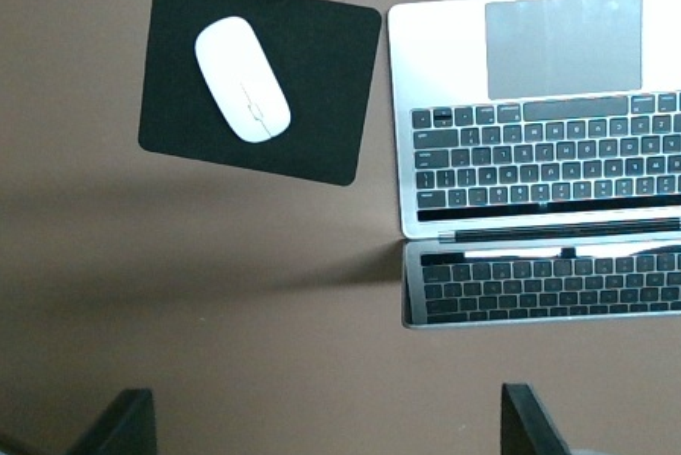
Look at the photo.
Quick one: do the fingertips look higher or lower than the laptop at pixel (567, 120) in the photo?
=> Lower.
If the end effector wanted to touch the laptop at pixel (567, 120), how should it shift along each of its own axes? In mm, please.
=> 187 mm right, 80 mm up and 368 mm forward.
